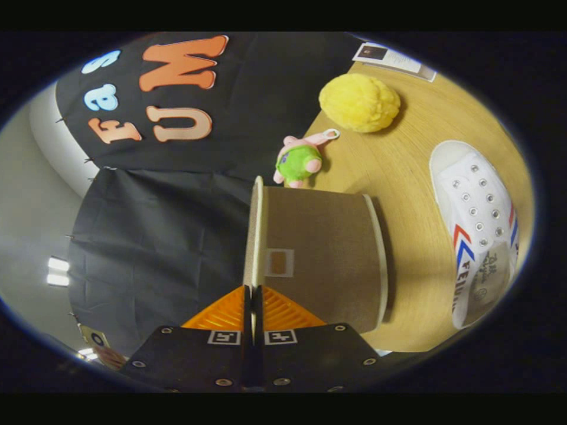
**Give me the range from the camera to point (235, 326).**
about 83mm

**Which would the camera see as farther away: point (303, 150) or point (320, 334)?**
point (303, 150)

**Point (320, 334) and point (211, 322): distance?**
about 61mm

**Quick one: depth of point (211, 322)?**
about 84mm

